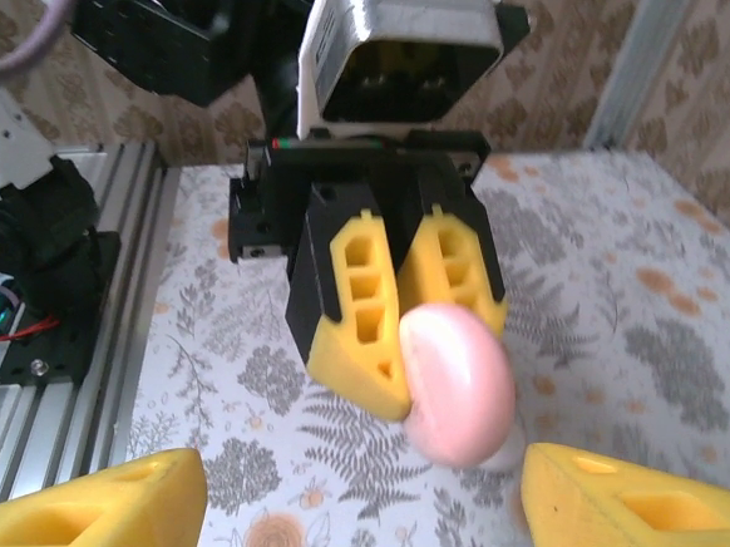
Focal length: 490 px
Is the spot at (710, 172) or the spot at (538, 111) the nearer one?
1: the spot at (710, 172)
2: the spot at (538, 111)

1

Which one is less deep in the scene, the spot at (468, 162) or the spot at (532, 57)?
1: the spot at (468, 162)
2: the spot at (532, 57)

1

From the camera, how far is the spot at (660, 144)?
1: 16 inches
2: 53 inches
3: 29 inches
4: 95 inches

3

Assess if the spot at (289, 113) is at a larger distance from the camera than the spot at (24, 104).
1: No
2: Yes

1

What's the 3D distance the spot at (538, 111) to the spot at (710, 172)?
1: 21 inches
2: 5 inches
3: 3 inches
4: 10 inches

4

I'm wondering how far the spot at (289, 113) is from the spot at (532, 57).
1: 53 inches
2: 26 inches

2

